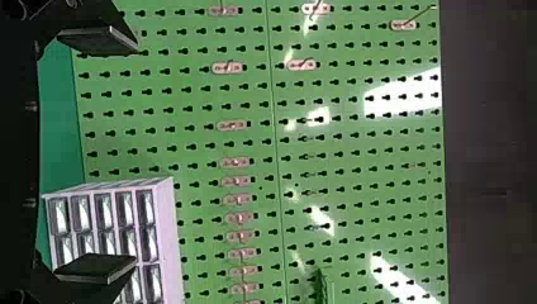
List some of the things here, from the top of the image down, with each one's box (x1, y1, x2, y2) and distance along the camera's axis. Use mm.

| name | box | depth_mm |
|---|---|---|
| green pegboard | [75, 0, 448, 304] | 742 |
| green plastic object | [37, 42, 85, 267] | 604 |
| white drawer organizer | [43, 177, 184, 304] | 553 |

